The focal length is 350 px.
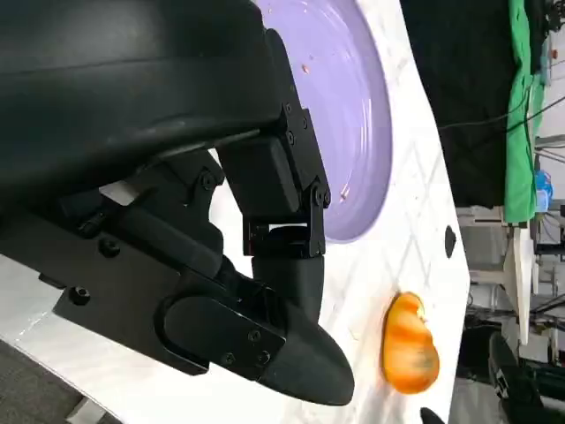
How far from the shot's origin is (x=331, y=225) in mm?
266

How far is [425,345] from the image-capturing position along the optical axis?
0.370 m

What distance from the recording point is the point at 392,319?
0.383 m

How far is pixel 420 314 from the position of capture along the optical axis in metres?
0.406

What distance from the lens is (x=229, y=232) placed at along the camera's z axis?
20.6 centimetres

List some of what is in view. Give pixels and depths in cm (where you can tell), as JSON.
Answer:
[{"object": "plate", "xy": [357, 106]}, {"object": "bread roll", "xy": [410, 347], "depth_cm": 36.6}]

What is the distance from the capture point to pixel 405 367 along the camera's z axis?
14.27 inches

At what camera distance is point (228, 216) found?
206 millimetres

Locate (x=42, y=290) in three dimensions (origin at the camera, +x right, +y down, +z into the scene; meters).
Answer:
(-0.094, 0.030, 0.132)

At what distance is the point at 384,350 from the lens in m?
0.375
